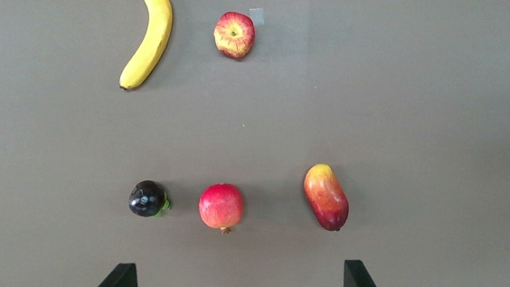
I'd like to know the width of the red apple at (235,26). 0.066 meters
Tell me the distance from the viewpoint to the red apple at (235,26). 0.563 meters
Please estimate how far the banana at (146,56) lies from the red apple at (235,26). 0.161 meters
